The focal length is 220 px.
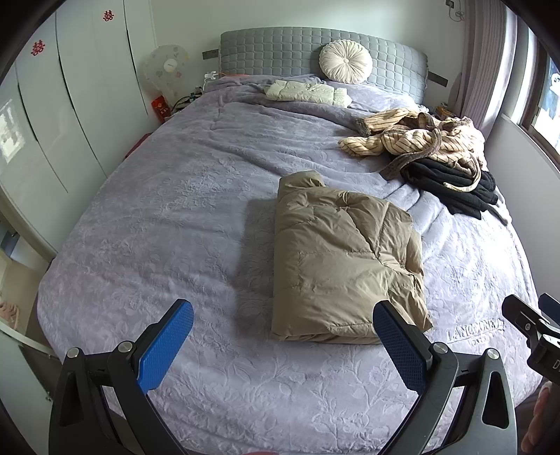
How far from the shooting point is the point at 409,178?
0.53 m

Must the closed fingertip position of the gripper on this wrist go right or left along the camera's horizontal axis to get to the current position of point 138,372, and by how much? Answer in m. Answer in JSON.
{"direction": "left", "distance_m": 0.053}

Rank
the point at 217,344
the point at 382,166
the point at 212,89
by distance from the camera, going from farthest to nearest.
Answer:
the point at 212,89
the point at 382,166
the point at 217,344

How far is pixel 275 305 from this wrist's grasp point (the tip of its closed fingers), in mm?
171

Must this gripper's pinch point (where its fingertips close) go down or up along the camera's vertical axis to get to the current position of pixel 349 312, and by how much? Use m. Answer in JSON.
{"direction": "down", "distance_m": 0.052}

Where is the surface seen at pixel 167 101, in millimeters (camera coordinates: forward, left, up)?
(1530, 1079, 1322)

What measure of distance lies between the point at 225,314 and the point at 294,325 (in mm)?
126

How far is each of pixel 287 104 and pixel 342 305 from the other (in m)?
0.98

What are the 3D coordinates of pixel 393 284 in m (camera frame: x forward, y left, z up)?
(0.265, -0.154, -0.059)

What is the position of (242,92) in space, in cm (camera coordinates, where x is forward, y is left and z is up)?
(102.2, 22.4, 85.0)

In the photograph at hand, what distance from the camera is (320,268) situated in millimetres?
284

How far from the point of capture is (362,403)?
0.23 m

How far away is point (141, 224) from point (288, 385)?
491mm

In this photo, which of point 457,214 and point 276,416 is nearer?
point 276,416

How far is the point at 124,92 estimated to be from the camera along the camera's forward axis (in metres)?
1.13

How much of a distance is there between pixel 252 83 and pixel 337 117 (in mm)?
651

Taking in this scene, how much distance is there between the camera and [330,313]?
0.25 m

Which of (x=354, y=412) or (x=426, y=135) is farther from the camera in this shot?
(x=426, y=135)

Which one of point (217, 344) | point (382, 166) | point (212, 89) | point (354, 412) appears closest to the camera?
point (354, 412)

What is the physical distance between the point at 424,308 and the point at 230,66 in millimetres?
1865

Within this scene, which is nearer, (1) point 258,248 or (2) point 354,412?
(2) point 354,412

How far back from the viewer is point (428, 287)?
13.71 inches

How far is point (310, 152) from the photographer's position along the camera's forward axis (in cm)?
63.5

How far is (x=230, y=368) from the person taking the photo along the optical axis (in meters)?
0.27

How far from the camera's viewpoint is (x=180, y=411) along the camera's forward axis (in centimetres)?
22.4

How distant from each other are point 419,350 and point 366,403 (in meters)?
0.26

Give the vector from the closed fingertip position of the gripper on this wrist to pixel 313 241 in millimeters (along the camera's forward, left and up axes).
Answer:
(183, -46, 34)
